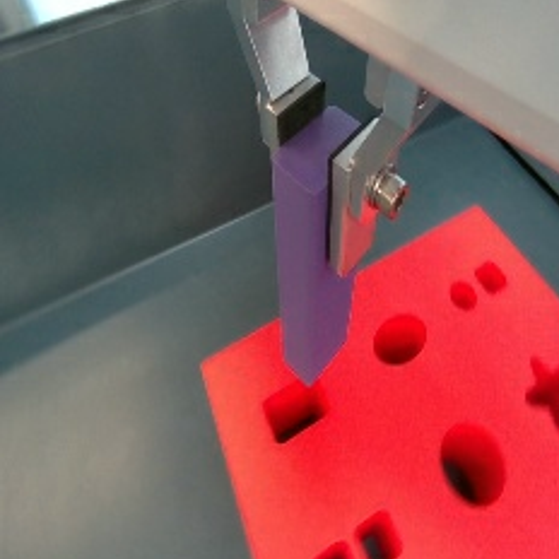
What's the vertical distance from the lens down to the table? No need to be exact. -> It's 26 centimetres up.
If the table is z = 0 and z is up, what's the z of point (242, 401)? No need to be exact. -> Its height is 5 centimetres.
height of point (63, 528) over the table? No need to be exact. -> It's 0 centimetres up.
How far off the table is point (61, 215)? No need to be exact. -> It's 5 centimetres up.
